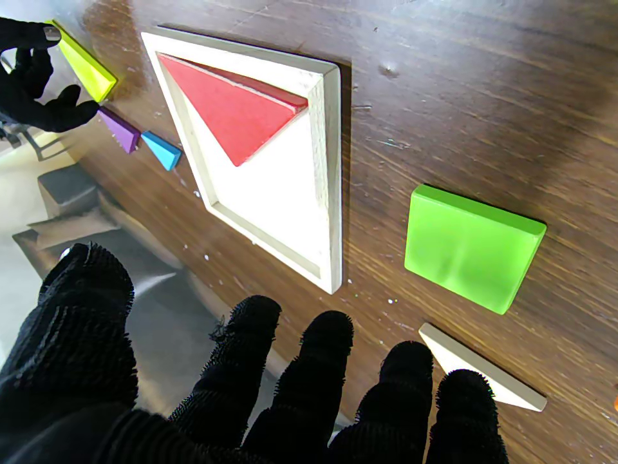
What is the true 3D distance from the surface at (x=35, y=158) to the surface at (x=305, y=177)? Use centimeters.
109.1 centimetres or so.
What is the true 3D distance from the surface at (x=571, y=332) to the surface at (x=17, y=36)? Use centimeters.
45.6 centimetres or so.
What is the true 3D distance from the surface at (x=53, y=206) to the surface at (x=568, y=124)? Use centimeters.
100.9 centimetres or so.
